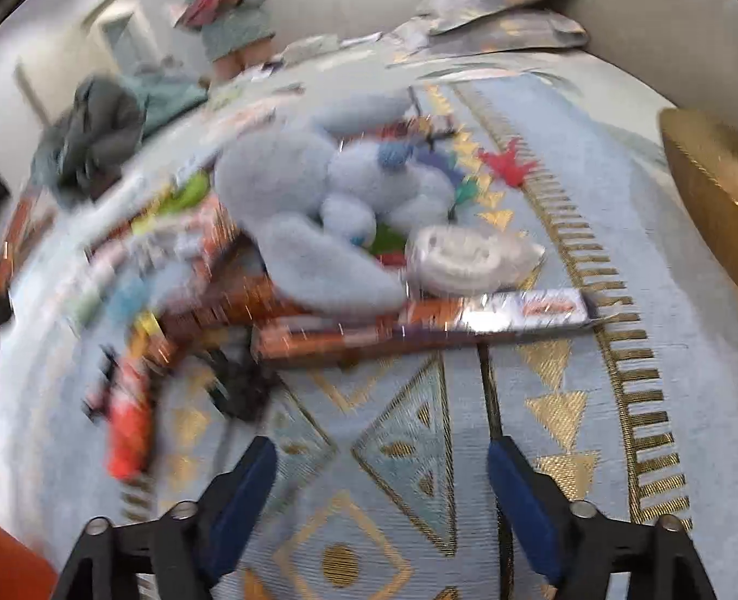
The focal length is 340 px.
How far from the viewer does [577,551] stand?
4.7 cm

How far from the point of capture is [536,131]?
26.6 cm

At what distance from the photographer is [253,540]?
0.366ft

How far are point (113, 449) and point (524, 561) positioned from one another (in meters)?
0.22

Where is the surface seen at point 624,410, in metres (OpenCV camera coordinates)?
(0.110, 0.043, 0.107)

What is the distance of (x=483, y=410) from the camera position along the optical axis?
0.13 metres

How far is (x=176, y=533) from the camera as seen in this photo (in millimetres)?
55

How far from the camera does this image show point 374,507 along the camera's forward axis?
112 millimetres

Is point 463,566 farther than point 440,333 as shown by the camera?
No

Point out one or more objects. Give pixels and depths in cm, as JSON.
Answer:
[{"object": "pale blue plush toy", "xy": [322, 207], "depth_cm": 16.2}]

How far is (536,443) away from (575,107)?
0.39 meters

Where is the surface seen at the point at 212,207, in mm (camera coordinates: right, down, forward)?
(-142, -88, 274)

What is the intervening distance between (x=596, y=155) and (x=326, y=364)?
282 mm

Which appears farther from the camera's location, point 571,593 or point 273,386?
point 273,386

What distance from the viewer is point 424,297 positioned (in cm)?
14.5

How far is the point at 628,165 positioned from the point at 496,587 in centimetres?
31.8

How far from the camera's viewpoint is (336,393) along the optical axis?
149 mm

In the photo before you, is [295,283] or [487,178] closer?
[295,283]
